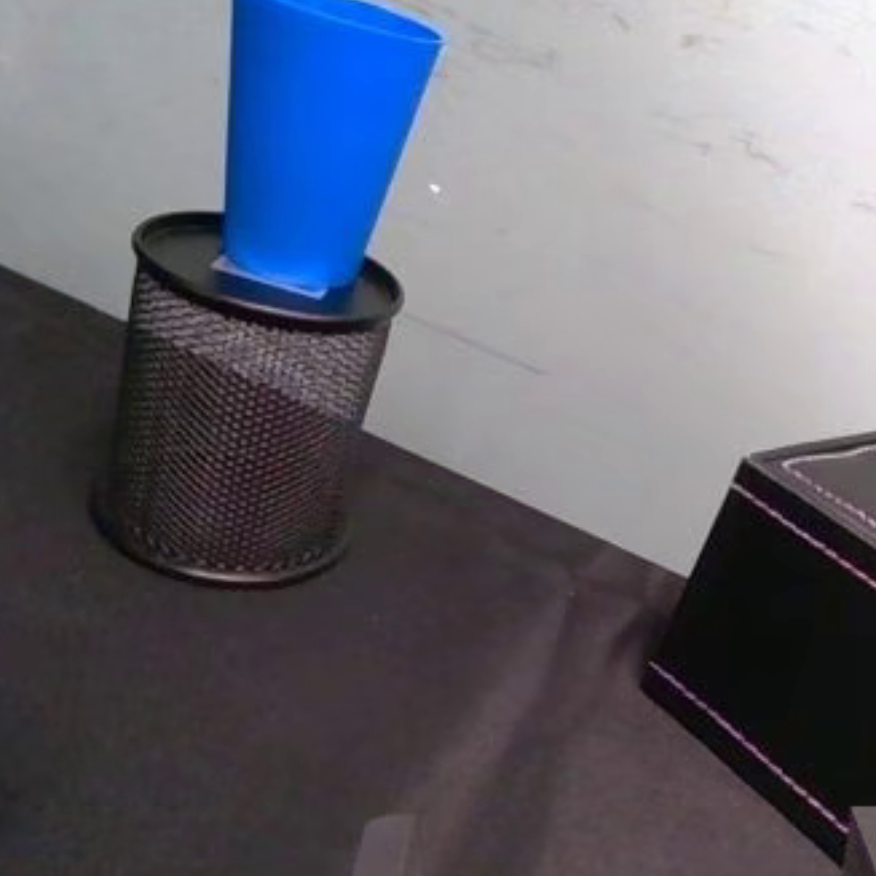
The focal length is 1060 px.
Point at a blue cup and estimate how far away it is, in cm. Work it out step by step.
Position in the image: (328, 65)
Endpoints: (230, 113), (395, 168)
Apparent size = √((395 − 230)² + (168 − 113)²) = 174 px
Actual size ≈ 5.0 cm
Distance = focal length × actual size ÷ apparent size = 1060 × 5.0 ÷ 174 = 30.5 cm
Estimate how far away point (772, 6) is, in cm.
58.3
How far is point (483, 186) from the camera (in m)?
0.68
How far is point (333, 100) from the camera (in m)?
0.30
